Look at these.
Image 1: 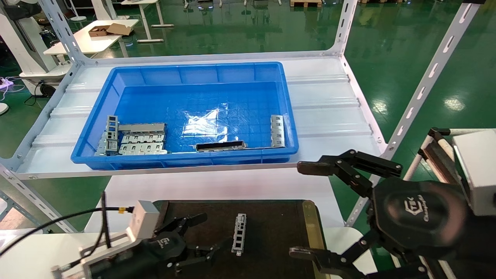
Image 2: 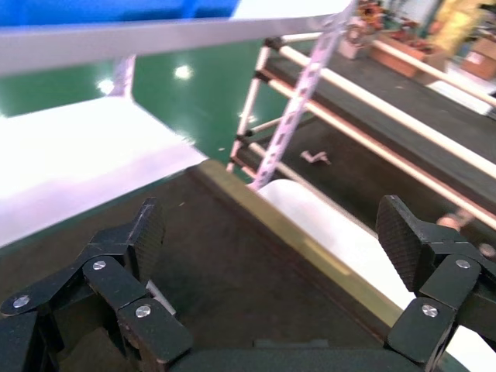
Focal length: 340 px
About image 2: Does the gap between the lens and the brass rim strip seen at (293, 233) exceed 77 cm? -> No.
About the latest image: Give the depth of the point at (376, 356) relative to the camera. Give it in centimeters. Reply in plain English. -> From where the picture was taken, the point at (376, 356) is about 7.0 cm away.
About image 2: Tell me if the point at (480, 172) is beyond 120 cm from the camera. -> No.
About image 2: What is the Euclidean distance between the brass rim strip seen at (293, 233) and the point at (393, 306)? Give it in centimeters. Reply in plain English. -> The vector from the brass rim strip seen at (293, 233) to the point at (393, 306) has a length of 17.3 cm.
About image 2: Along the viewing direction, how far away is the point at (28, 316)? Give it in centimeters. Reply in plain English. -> The range from the camera to the point at (28, 316) is 8.7 cm.
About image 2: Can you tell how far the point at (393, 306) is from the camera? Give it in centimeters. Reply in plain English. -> From the lens, the point at (393, 306) is about 46.5 cm away.
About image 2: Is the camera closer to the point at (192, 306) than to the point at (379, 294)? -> Yes.
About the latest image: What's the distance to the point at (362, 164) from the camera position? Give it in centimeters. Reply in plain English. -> From the look of it, the point at (362, 164) is 155.0 cm from the camera.
